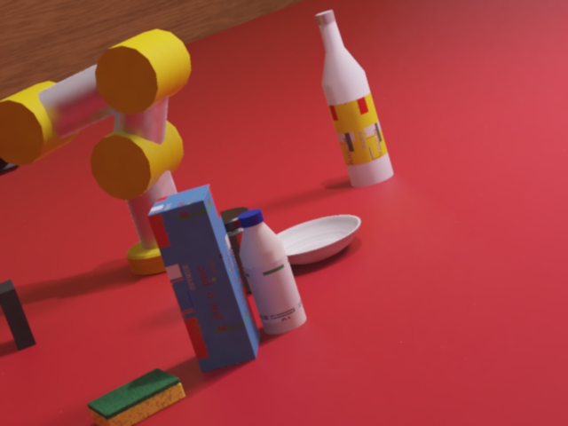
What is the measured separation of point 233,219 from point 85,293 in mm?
399

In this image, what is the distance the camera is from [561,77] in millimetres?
2317

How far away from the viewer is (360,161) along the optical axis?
6.394 feet

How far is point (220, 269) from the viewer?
4.342ft

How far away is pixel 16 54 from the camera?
200.87 inches

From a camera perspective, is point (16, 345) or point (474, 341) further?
point (16, 345)

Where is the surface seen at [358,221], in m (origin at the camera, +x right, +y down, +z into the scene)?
(0.109, 0.012, 1.658)

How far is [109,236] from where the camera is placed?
217.7 centimetres

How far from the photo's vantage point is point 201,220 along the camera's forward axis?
130.8cm

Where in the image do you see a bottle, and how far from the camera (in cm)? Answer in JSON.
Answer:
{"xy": [352, 110], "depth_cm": 192.4}

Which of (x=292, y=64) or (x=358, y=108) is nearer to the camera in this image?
(x=358, y=108)

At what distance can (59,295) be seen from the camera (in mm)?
1887

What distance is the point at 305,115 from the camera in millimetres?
2767

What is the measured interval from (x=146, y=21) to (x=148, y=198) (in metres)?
3.752

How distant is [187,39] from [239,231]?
4.107 m

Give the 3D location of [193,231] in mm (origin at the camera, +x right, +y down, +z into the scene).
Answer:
(-104, 21, 1312)

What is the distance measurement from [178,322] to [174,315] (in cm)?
3.7

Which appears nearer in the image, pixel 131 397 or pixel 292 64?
pixel 131 397
